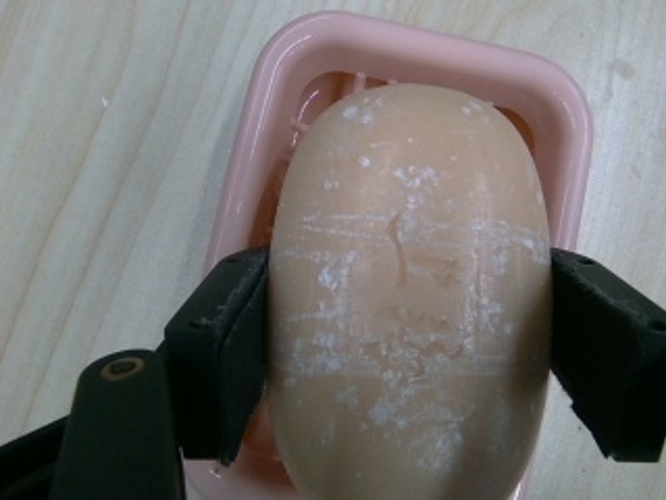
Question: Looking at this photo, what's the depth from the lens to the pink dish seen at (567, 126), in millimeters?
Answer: I'd say 110 mm.

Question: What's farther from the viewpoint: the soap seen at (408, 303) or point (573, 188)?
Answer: My answer is point (573, 188).

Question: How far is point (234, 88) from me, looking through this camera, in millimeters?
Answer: Approximately 144 mm.

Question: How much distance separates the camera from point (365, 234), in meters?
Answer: Its depth is about 0.076 m.

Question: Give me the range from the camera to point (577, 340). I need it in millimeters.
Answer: That's 78 mm.

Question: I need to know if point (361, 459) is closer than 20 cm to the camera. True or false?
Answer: True.

